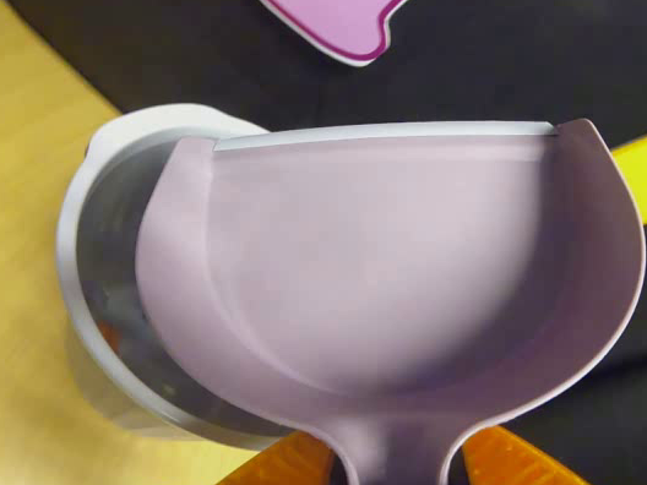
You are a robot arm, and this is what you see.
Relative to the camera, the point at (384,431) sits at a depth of 109mm.
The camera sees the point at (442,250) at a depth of 154mm.
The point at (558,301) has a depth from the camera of 136mm.
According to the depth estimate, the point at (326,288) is 162mm from the camera.
